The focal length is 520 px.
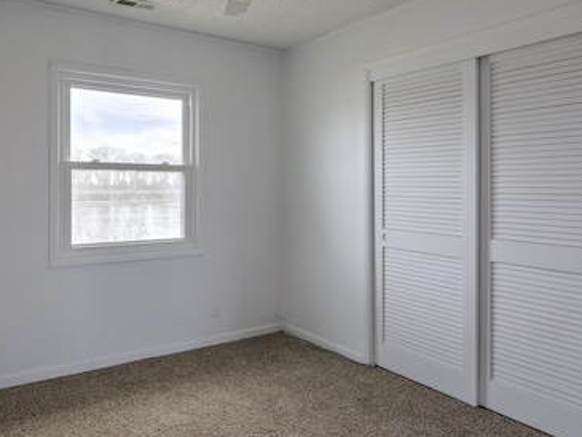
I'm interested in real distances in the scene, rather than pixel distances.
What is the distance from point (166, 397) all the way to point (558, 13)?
3.08 meters

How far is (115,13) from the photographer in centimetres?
354

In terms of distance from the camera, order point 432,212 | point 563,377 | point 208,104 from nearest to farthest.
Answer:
point 563,377, point 432,212, point 208,104

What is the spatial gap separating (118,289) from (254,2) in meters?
2.24

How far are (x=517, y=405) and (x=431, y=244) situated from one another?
3.36ft

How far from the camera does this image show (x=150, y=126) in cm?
390

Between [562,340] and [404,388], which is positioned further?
[404,388]

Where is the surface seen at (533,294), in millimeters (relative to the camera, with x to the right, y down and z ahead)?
(1307, 405, 2902)

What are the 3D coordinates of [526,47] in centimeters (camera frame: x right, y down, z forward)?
(128, -94, 285)

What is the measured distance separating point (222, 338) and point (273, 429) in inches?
60.5

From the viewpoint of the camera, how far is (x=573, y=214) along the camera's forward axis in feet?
8.86

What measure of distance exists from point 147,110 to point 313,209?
155cm

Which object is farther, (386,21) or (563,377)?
(386,21)

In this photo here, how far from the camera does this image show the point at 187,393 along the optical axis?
3.30 metres

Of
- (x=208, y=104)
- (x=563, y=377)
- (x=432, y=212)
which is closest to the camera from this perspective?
(x=563, y=377)

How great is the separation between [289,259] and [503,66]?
2.37 metres

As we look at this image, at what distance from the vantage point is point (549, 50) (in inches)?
109

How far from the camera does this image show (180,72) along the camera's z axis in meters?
3.97

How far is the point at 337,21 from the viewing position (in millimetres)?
3778

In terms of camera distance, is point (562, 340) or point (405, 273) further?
point (405, 273)

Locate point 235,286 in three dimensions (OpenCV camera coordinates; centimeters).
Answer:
(-48, 57, 438)

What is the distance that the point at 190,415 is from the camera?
2996mm

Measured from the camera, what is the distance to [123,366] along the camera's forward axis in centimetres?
372
